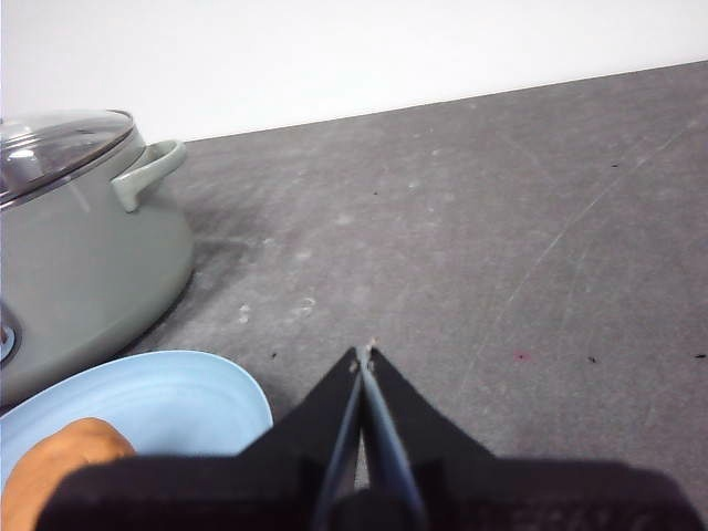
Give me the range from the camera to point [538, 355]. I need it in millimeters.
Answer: Around 281 mm.
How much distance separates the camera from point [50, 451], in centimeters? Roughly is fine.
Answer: Around 22 cm.
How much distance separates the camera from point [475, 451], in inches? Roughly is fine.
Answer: Around 3 in.
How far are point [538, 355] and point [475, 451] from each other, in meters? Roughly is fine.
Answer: Around 0.22 m.
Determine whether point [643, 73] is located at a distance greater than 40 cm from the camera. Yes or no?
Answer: Yes.
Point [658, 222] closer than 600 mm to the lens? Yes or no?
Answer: Yes.
